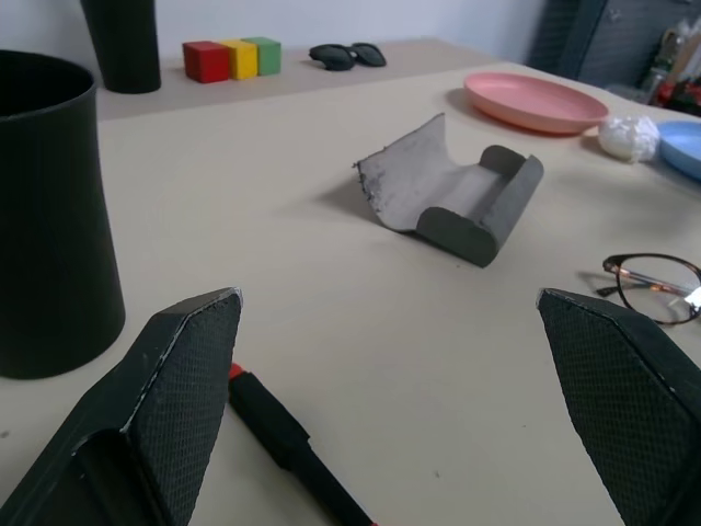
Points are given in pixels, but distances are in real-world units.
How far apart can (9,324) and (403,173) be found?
0.917 ft

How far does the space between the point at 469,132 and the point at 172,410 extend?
513 mm

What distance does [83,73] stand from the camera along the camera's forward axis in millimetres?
158

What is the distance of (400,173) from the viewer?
0.355m

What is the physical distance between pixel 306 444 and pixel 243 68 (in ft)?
1.780

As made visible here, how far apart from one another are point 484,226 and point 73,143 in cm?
22.6

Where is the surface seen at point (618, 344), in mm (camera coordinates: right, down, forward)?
(45, 13, 72)

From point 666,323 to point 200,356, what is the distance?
291mm

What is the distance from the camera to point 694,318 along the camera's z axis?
27.2 centimetres

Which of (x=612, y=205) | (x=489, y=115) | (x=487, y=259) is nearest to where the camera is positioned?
(x=487, y=259)

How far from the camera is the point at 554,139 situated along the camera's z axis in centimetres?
52.5

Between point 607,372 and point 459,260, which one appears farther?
point 459,260

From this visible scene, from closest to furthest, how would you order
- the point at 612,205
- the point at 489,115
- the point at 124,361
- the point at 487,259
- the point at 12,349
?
the point at 124,361, the point at 12,349, the point at 487,259, the point at 612,205, the point at 489,115

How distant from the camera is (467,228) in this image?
0.928 feet

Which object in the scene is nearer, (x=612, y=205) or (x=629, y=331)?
(x=629, y=331)

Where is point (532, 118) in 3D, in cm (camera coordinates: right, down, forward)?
(21.9, -17.6, 51.3)

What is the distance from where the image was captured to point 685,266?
1.054 ft

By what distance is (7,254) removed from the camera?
149 millimetres

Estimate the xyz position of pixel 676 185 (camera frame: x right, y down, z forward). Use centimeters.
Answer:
(35.0, -8.6, 45.6)

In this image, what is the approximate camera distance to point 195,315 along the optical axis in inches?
3.03

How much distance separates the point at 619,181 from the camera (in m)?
0.447

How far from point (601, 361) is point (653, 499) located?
0.022m

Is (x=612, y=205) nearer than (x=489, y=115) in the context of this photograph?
Yes
